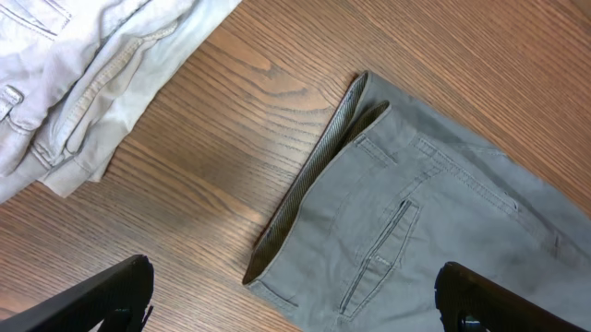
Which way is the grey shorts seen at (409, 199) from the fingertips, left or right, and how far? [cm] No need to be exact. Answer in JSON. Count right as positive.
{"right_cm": 12}

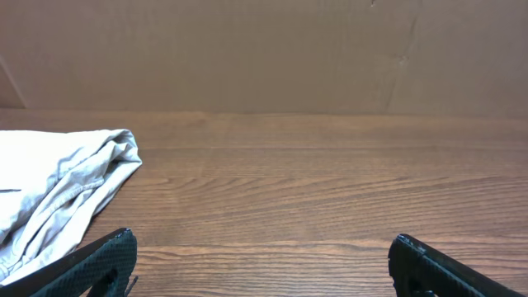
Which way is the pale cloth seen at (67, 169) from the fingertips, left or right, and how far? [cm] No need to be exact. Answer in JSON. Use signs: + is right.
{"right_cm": -23}

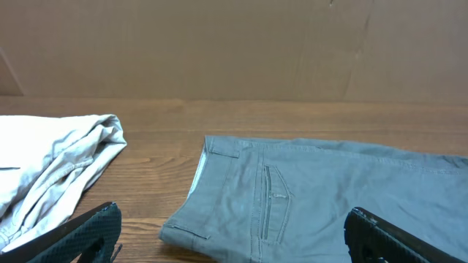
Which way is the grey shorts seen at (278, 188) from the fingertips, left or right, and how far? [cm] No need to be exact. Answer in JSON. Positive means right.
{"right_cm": 6}

